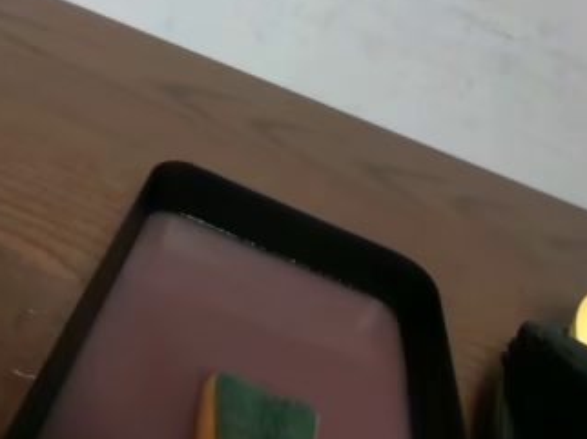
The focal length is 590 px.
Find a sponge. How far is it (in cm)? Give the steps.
Position in the image: (256, 425)
Edge pixels: (197, 420), (316, 420)
Span in the image = 316 − 197 = 119 px
Physical span ≈ 5.2 cm
Depth = focal length × physical span / span in the image = 590 × 5.2 / 119 = 25.8 cm
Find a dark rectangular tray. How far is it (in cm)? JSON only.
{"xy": [183, 192], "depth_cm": 37.1}
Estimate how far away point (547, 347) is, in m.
0.085
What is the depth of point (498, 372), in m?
0.382
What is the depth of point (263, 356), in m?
0.314
